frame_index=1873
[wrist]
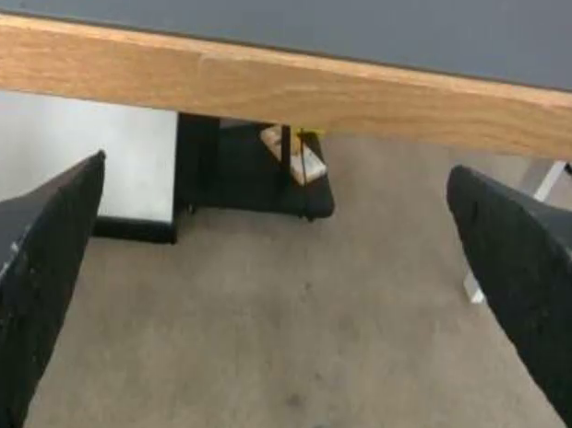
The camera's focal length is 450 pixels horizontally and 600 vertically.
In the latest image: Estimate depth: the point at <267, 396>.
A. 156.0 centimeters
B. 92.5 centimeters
B.
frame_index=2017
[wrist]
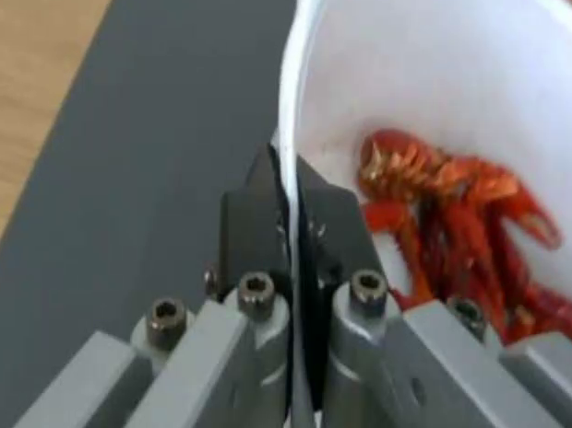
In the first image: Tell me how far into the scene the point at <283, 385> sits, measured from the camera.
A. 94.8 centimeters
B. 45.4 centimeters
A.
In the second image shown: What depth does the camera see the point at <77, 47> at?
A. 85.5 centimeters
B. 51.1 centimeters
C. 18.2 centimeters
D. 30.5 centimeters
D.
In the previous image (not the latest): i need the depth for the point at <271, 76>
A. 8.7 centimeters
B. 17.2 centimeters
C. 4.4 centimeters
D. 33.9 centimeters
B.
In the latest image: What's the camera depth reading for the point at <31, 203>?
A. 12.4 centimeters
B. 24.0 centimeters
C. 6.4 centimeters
B.
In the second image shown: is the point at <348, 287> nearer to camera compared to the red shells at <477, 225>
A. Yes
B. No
A.
